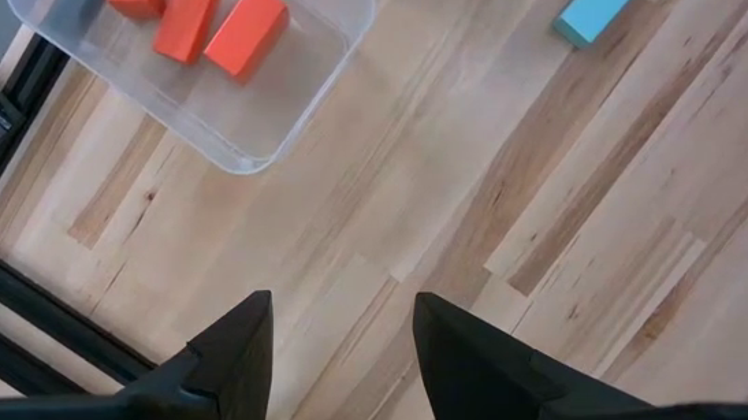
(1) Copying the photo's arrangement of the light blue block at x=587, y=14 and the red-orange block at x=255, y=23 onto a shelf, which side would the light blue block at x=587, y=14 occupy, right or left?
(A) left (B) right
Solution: B
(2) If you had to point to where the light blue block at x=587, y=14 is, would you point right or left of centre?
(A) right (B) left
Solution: A
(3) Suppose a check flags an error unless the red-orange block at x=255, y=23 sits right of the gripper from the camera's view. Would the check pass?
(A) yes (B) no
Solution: B
